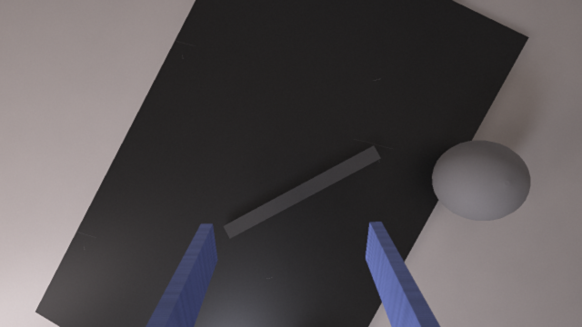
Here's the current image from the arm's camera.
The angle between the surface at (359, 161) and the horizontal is 1 deg.
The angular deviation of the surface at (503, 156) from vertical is 54 deg.
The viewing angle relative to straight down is 3 deg.
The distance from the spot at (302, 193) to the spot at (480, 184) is 120 mm.
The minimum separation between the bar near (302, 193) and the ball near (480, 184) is 39 mm.
